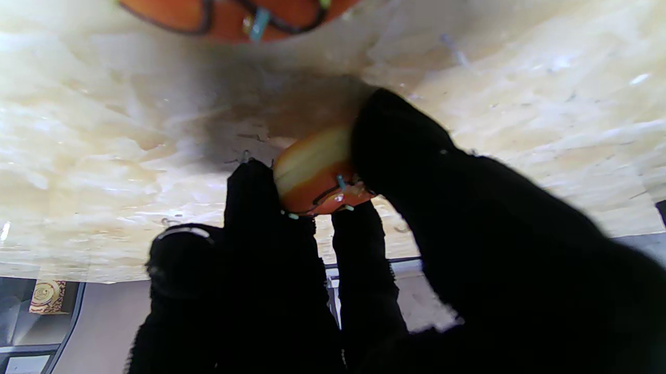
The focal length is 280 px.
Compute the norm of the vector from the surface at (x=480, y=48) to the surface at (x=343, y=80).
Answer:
Around 0.035 meters.
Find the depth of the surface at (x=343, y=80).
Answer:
The camera is 0.078 meters from the surface at (x=343, y=80).
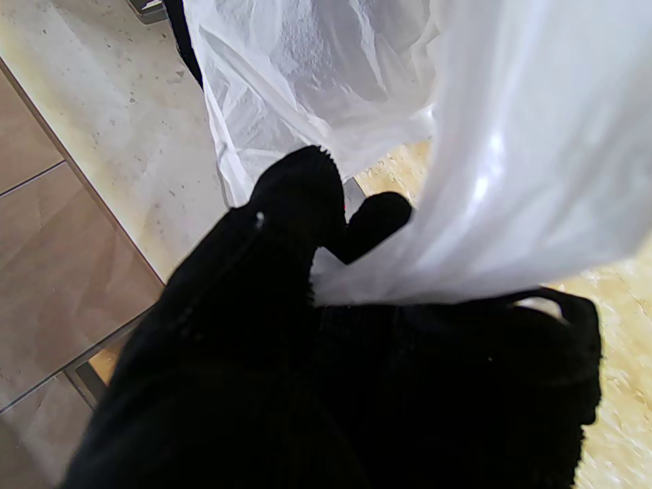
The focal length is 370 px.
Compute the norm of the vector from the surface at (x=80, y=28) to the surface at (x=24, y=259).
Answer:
Around 0.355 meters.
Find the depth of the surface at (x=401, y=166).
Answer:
The camera is 0.423 meters from the surface at (x=401, y=166).
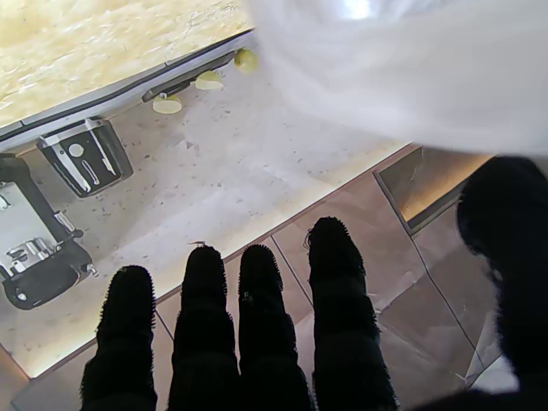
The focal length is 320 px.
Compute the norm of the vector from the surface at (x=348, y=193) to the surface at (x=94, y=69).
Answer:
Around 0.435 meters.
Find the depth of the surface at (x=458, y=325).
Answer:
The camera is 0.627 meters from the surface at (x=458, y=325).
